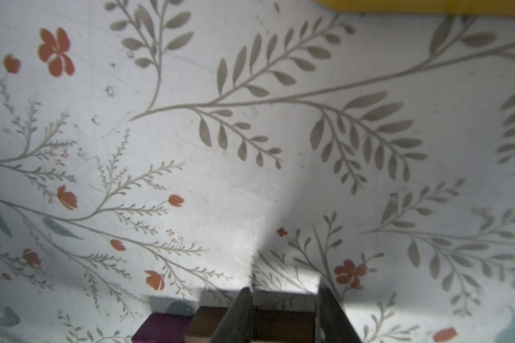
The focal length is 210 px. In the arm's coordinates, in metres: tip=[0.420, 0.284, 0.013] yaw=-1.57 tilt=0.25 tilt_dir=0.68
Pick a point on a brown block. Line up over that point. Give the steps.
Brown block: at (282, 324)
Where the gripper would land: (290, 295)
Gap right in the picture ≈ -0.002 m
Gap up in the picture ≈ -0.010 m
Picture right, in the arm's axes = (cos(yaw), sin(yaw)) = (cos(-1.57), sin(-1.57)) = (0.001, -1.000)
Picture up, in the arm's axes = (-sin(yaw), cos(yaw)) = (1.000, 0.001)
Move = gap right × picture right + gap up × picture up = -0.002 × (0.001, -1.000) + (-0.010) × (1.000, 0.001) = (-0.010, 0.002) m
Goal = tip + move = (0.420, 0.284) + (-0.010, 0.002) = (0.410, 0.286) m
Distance to move = √((-0.010)² + 0.002²) = 0.010 m
Already lined up (within 0.02 m)? 0.010 < 0.02, so yes
